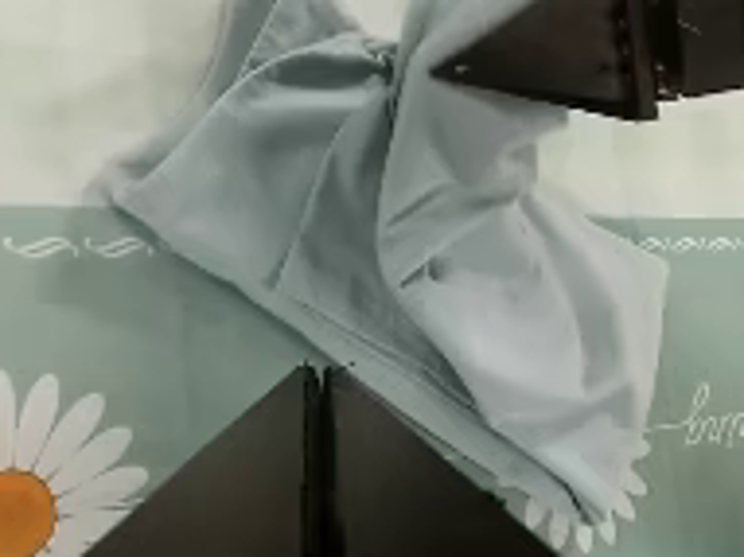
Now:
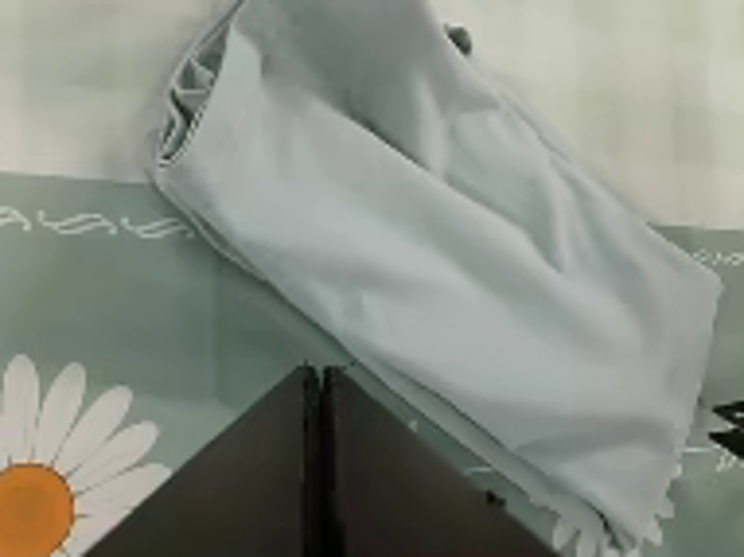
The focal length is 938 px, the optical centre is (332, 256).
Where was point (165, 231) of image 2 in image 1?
[125, 250]
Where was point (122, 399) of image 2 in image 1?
[96, 405]
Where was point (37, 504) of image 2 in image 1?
[20, 507]
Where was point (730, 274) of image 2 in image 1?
[677, 259]
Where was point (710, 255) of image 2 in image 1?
[659, 242]
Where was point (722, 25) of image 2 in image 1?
hidden
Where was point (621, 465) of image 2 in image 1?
[586, 445]
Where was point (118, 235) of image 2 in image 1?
[80, 255]
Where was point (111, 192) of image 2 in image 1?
[72, 216]
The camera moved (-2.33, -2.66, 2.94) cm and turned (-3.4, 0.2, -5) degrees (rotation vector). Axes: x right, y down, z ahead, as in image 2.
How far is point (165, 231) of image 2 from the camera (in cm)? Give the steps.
Same point in image 1: (125, 250)
Lens distortion: small
With the camera's turn undone = (125, 250) rotated by (3.4, -0.2, 5) degrees = (125, 176)
Parallax in y = 176 - 231 = -55 px
Pixels from centre = 176 - 256 = -80 px
Depth = (focal length · move down - pixels from centre · move ahead) / parallax = (938 · (-2.66) - (-80) · 2.94) / (-55) = (-2495.08 - (-235.2)) / (-55) = -2259.88 / (-55) = 41.1 cm
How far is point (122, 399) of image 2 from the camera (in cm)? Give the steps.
Same point in image 1: (96, 405)
Lens distortion: small
With the camera's turn undone = (96, 405) rotated by (3.4, -0.2, 5) degrees = (85, 328)
Parallax in y = 328 - 399 = -71 px
Pixels from centre = 328 - 256 = 72 px
Depth = (focal length · move down - pixels from centre · move ahead) / parallax = (938 · (-2.66) - 72 · 2.94) / (-71) = (-2495.08 - 211.68) / (-71) = -2706.76 / (-71) = 38.1 cm
